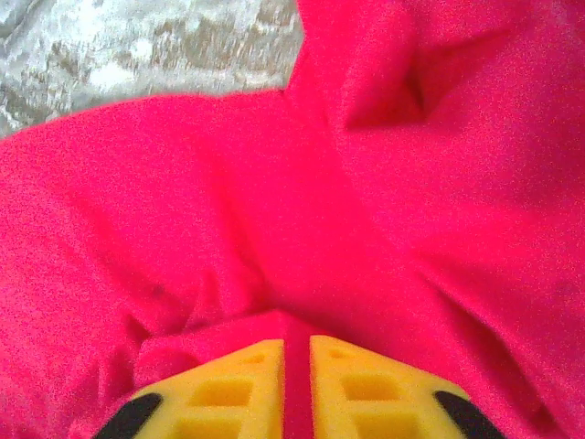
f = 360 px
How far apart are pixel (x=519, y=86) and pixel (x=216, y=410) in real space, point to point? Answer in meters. About 0.11 m.
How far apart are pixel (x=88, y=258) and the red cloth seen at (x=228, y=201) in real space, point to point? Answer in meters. About 0.11 m.
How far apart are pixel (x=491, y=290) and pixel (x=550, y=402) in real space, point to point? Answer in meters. About 0.04 m.
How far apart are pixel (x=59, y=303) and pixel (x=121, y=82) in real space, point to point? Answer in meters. About 0.17 m.
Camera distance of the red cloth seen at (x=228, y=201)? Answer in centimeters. About 19 cm.
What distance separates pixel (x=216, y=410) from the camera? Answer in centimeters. About 6 cm.
